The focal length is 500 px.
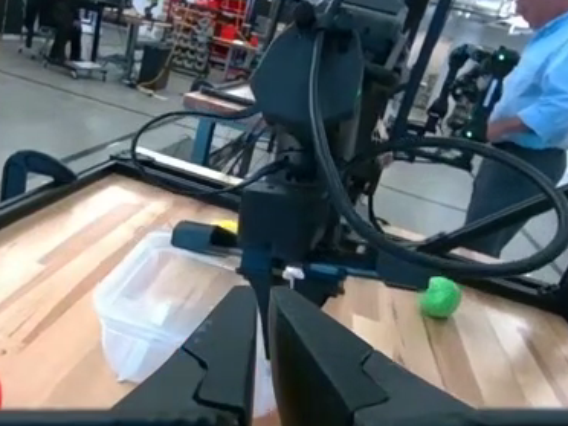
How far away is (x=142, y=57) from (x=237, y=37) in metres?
0.972

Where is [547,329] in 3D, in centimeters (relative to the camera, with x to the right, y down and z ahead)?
(34.6, 15.5, 69.4)

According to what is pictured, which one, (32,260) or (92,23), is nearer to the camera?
(32,260)

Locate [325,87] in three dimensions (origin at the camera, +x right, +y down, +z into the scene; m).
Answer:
(0.023, -0.071, 0.289)

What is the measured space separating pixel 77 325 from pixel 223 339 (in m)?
0.385

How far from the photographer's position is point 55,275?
475mm

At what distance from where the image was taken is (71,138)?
3612 millimetres

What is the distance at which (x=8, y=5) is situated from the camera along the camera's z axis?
4520 mm

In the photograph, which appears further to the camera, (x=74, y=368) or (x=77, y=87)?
(x=77, y=87)

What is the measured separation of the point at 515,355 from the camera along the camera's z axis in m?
0.598

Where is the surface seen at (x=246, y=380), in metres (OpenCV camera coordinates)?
(-0.005, 0.022, 0.065)

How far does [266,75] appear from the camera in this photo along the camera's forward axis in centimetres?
29.6

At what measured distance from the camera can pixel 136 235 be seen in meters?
0.607

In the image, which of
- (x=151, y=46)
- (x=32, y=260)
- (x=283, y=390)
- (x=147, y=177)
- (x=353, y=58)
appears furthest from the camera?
(x=151, y=46)

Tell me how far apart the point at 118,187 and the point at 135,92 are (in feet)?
14.855

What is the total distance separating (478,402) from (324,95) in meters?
0.356

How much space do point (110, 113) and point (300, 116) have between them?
451.7 centimetres

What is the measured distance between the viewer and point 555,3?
179.6cm

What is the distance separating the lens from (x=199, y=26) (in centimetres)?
482.8

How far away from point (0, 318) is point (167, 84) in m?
5.000

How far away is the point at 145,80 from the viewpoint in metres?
4.935

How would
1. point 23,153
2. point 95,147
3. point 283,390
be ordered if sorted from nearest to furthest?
point 283,390
point 23,153
point 95,147

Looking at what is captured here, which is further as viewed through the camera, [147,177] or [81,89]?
[81,89]
